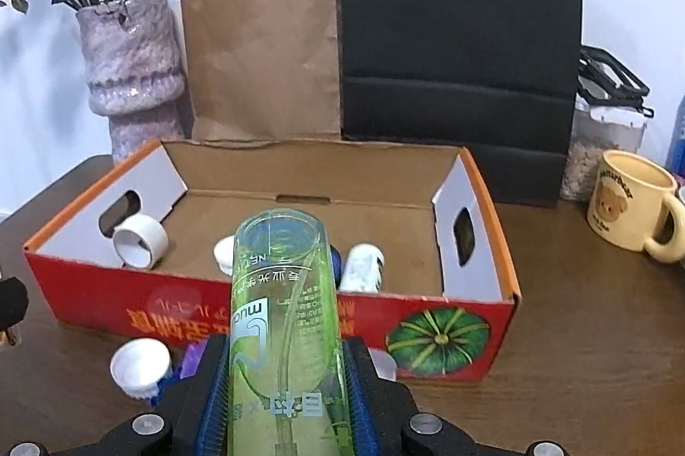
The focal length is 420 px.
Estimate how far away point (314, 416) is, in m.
0.088
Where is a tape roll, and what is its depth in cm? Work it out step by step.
Position in the image: (139, 240)
Edges: (124, 220), (157, 262)
Size in the image = sqrt((157 - 124)^2 + (262 - 220)^2) = 53 px
Real size: about 4.5 cm
Depth = focal length * real size / size in the image = 420 * 4.5 / 53 = 35.7 cm
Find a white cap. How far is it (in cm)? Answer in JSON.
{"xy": [139, 363], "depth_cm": 24.4}
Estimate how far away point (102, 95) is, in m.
0.462
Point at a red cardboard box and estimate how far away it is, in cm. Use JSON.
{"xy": [441, 314], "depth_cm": 20.3}
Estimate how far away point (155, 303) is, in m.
0.249
